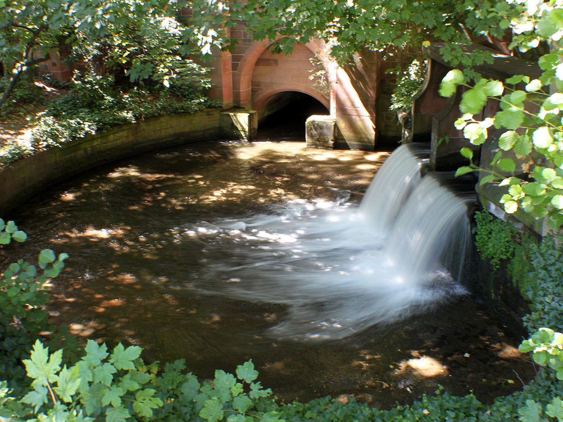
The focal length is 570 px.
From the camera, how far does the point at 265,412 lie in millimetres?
3334

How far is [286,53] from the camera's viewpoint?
6.44m

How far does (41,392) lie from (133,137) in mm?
10628

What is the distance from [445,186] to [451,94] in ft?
15.2

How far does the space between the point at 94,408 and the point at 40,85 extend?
1167 cm

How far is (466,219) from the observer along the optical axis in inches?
242

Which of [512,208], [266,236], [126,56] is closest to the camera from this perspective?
[512,208]

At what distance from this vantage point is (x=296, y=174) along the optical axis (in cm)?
1094

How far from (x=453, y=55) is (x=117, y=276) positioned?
4.47 m

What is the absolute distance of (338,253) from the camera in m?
7.40

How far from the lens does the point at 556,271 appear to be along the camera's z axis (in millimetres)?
3652

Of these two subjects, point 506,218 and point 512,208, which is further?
point 506,218

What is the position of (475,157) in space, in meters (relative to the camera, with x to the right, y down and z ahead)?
(2.68, -0.74, 7.86)

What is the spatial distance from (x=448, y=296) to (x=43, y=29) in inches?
225

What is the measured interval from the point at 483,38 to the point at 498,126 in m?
7.06

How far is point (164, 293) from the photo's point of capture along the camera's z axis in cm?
631

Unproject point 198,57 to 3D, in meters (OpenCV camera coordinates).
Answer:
(-2.06, -3.81, 14.05)

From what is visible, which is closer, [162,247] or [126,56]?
[162,247]

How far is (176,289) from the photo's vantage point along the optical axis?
21.0 ft

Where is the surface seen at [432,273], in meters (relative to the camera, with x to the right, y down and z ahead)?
(1.75, 0.73, 6.57)

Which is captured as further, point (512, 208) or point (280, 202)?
point (280, 202)

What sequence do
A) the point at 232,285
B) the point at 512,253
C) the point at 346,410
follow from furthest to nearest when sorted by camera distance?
the point at 232,285 > the point at 512,253 > the point at 346,410

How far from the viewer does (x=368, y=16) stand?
5.71m
